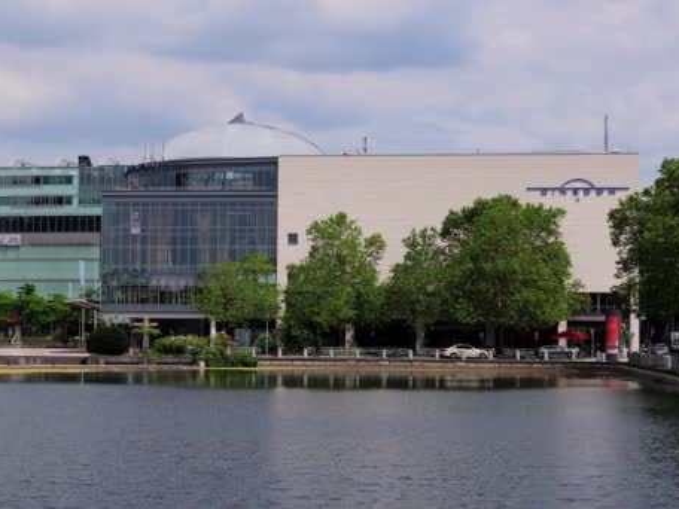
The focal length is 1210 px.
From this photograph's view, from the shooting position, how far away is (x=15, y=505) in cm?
2896

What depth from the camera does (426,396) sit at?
2696 inches

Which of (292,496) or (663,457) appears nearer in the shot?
(292,496)

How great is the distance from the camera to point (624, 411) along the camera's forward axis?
5803cm

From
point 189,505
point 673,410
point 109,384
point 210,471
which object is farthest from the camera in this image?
point 109,384

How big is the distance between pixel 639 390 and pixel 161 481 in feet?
164

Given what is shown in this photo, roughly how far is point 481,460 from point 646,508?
918 cm

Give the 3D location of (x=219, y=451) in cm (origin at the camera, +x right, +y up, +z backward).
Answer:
(-393, -647, -3953)

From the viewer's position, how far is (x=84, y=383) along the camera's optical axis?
77813mm

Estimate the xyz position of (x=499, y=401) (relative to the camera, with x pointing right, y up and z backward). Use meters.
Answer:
(8.59, -7.88, -65.21)

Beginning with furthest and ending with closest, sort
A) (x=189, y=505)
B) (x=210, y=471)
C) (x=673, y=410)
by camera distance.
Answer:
(x=673, y=410), (x=210, y=471), (x=189, y=505)

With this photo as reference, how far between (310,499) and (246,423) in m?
19.2

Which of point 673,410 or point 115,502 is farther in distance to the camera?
point 673,410

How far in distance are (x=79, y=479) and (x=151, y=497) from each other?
3.64m

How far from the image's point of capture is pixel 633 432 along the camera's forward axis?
47280 mm

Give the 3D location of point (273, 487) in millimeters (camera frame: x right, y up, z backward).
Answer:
(-1770, -6222, -32244)

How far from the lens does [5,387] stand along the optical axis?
71.3 meters

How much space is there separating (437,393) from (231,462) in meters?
35.9

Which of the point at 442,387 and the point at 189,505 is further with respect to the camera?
the point at 442,387

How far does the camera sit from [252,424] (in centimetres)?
4879

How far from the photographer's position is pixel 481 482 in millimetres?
33500

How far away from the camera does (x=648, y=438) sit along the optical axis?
4509 centimetres

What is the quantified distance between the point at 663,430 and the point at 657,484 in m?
15.0
